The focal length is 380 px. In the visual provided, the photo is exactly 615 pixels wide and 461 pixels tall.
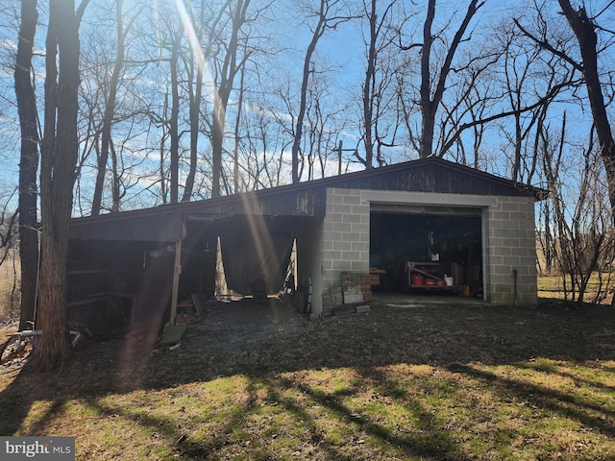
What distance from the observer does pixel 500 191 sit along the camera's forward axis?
10.1m

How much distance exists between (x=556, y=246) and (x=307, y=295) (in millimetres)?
6871

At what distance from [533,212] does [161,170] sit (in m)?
20.7

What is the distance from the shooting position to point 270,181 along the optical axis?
96.4ft

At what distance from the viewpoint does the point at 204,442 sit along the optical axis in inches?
150

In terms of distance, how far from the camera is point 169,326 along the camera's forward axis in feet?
29.7

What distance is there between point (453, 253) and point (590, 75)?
21.6 ft

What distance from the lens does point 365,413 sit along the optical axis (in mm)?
4219

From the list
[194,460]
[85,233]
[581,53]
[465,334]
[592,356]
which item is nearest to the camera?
[194,460]

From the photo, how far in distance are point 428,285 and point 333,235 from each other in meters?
4.16

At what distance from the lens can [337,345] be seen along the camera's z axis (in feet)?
23.2

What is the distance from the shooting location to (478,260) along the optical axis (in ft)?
38.9

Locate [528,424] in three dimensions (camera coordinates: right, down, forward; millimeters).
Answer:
(2165, 1893, 3744)

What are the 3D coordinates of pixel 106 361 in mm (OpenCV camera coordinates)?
(-3803, 2478, 7234)

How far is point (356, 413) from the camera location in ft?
13.9

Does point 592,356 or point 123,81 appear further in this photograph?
point 123,81

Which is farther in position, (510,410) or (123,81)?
(123,81)

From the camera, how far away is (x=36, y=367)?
22.5 ft

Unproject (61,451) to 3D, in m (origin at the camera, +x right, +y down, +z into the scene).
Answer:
(-2.49, 2.25, 3.88)

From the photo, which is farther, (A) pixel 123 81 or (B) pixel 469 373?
(A) pixel 123 81

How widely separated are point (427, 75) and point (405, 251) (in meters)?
8.60

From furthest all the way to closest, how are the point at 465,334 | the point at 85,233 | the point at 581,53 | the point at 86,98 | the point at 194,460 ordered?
the point at 86,98 > the point at 581,53 > the point at 85,233 > the point at 465,334 > the point at 194,460

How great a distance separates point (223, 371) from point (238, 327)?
3.12 meters
